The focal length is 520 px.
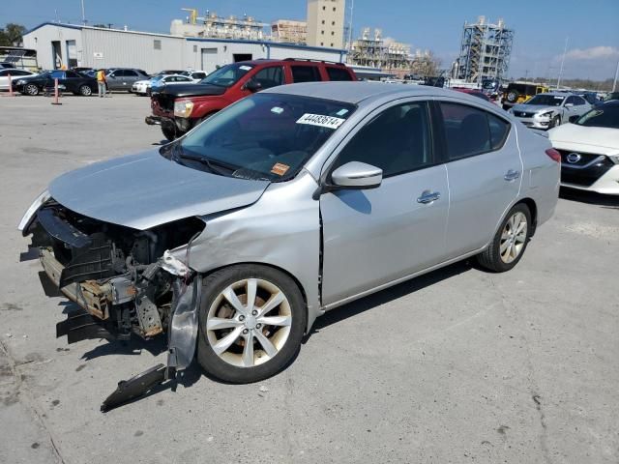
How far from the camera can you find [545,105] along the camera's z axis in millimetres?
20766

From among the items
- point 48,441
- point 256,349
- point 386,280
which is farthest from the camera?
point 386,280

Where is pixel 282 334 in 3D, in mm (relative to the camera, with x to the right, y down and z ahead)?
(-161, 624, 3154)

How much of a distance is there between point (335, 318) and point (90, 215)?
1.95 meters

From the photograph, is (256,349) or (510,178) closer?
(256,349)

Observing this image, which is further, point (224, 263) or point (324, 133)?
point (324, 133)

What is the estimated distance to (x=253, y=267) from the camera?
2.94 meters

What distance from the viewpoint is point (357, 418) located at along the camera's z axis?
2.88m

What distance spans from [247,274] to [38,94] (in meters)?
28.8

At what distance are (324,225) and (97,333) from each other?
1.47 meters

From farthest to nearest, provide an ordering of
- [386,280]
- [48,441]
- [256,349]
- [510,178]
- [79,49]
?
[79,49] > [510,178] > [386,280] > [256,349] > [48,441]

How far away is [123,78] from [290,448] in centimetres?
3532

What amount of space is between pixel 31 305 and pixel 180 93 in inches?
280

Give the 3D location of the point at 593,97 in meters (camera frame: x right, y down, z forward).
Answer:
(17.05, -8.10, 31.30)

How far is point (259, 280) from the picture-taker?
9.75 feet

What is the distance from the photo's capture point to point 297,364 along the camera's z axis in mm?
3354

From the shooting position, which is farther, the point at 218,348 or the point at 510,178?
the point at 510,178

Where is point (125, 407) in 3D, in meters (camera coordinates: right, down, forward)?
(-1.02, 0.98, 2.89)

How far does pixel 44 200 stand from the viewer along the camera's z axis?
352 centimetres

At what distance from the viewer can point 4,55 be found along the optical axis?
42.4 metres

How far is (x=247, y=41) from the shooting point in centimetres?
5344

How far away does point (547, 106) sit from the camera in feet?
66.4

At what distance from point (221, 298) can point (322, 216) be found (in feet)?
2.56
